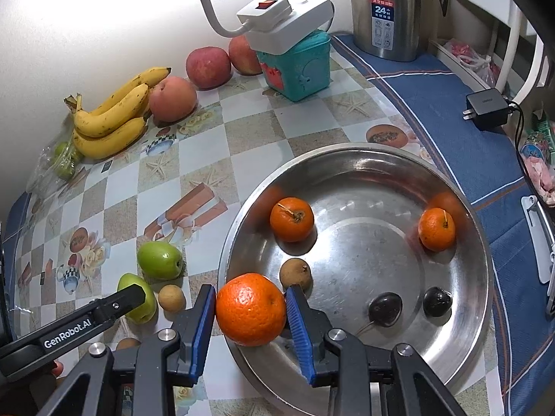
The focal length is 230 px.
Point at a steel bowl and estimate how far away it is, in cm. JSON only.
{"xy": [367, 193], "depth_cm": 19.9}
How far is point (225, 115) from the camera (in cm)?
28.9
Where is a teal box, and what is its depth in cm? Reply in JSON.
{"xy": [299, 73], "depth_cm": 22.5}
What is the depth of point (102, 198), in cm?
30.4
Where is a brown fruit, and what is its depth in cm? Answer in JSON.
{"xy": [295, 271], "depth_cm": 17.4}
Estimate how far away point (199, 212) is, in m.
0.245
